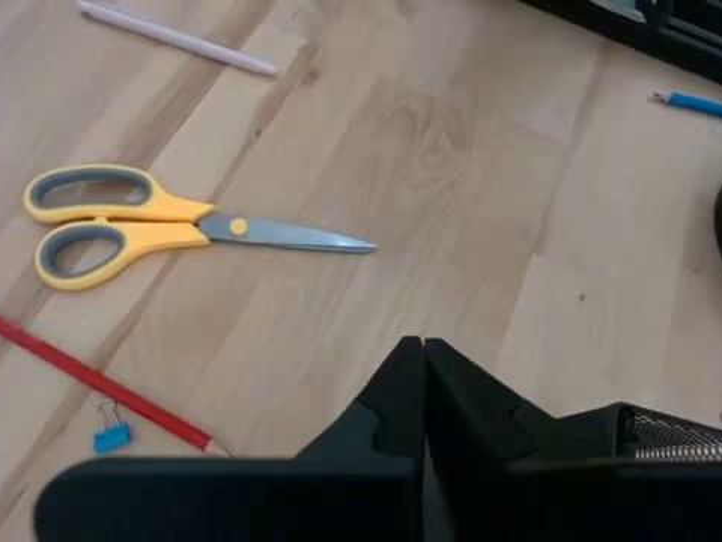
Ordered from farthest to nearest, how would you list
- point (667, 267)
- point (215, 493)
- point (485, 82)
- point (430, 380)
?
point (485, 82) > point (667, 267) > point (430, 380) > point (215, 493)

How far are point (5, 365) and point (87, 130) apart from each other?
0.474ft

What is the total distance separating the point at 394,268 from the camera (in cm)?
28.6

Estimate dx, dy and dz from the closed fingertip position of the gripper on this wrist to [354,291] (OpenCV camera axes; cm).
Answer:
(-1.7, -0.8, 16.9)

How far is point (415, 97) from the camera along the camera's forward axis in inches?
13.19

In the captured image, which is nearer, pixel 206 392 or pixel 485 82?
pixel 206 392

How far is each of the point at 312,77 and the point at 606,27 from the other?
0.233 meters

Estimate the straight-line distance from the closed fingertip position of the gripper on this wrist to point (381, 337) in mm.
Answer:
161

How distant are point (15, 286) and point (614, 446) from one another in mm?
291

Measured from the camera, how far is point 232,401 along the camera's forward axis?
0.819 feet

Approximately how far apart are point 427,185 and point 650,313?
0.157 m

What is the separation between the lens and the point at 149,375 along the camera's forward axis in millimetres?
250

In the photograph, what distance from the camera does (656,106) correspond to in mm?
355

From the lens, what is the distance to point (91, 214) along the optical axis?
0.272 m

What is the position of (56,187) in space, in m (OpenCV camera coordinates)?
(-0.176, -0.048, 0.283)

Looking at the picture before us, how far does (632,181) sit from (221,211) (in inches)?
10.66

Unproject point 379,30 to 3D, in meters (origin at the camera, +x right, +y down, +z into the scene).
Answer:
(0.014, -0.175, 0.355)

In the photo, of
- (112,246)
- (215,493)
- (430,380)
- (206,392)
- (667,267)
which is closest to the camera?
(215,493)

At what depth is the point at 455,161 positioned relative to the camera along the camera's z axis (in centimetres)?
31.8

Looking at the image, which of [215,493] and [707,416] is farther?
[707,416]

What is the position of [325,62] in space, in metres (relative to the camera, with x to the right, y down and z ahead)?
(-0.024, -0.144, 0.339)

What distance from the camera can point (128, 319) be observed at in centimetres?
26.0

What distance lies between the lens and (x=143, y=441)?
239mm

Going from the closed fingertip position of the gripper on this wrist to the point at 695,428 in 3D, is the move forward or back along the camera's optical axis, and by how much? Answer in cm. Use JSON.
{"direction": "forward", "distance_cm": 5.8}

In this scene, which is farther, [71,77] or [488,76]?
[488,76]

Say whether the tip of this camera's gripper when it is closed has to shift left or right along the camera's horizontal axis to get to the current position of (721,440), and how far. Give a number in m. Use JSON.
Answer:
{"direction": "right", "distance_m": 0.114}
